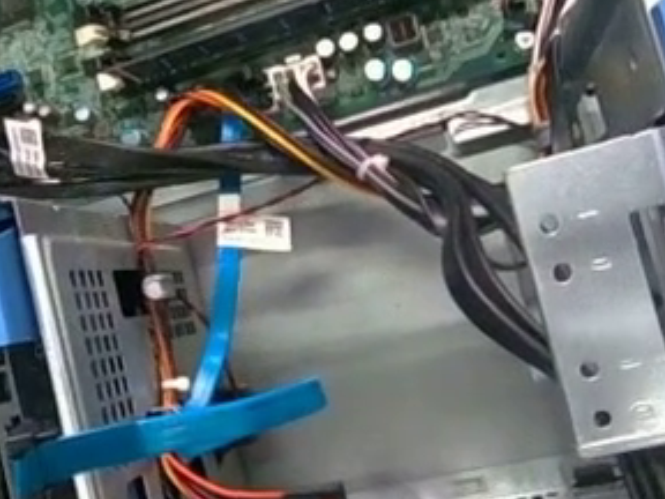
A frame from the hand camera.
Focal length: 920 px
please estimate depth for pixel (111, 172)

Around 296 mm

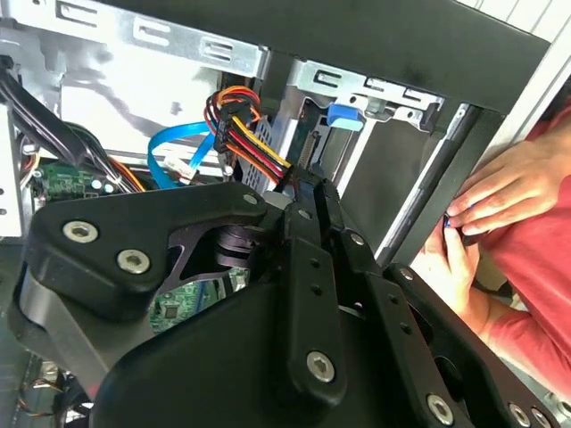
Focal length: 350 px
please estimate depth for pixel (114, 238)

Around 74 mm

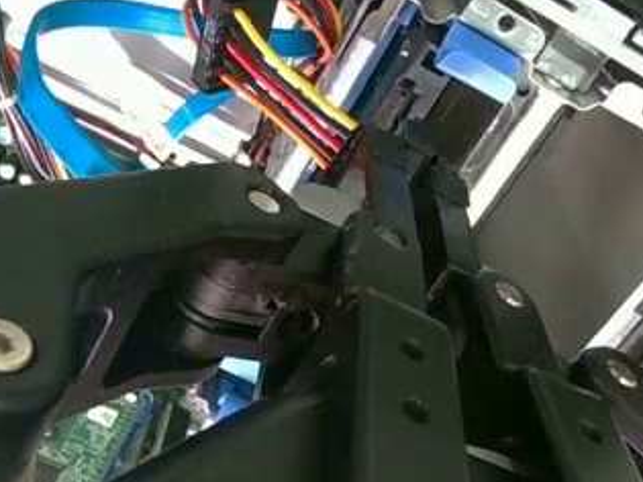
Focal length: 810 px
please estimate depth for pixel (511, 141)

Around 175 mm

